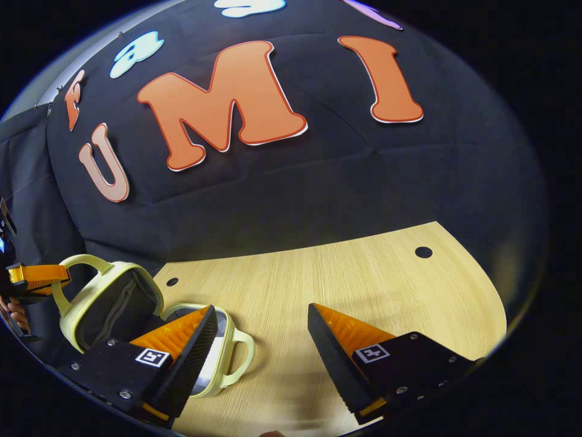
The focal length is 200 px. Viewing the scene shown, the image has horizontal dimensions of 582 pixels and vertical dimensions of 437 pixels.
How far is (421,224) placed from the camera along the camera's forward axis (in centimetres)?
54.7

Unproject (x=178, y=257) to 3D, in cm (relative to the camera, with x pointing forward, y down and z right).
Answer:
(64.7, 17.2, -42.6)

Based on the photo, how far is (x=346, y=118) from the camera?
361 millimetres

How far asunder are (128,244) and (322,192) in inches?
30.27

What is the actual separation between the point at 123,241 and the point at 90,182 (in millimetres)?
316

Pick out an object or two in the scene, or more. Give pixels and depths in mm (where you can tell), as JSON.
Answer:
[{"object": "table", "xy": [364, 285], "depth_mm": 427}, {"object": "open suitcase", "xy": [110, 303]}]

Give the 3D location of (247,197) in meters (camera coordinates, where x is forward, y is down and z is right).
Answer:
(0.488, -0.061, -0.111)

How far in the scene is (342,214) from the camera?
523 millimetres

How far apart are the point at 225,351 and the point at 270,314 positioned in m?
0.162

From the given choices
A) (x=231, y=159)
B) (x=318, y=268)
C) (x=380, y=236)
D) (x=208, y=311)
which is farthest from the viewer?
(x=380, y=236)

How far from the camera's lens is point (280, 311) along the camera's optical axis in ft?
1.358

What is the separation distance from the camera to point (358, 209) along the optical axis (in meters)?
0.512

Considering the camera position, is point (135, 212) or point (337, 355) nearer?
point (337, 355)

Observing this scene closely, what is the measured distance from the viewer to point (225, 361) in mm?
251

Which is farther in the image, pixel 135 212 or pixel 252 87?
pixel 135 212

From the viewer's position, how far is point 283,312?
1.340 feet

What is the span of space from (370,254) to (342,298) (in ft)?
0.586

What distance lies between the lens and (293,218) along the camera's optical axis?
1.749 feet
